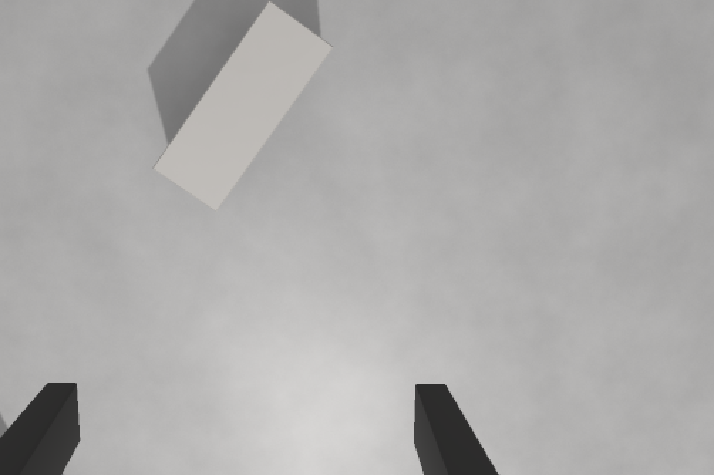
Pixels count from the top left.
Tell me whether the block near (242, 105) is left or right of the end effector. Left
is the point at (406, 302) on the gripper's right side Yes
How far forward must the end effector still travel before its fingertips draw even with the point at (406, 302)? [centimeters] Roughly 31.3 cm
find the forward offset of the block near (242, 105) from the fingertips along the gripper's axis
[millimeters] Roughly 239 mm
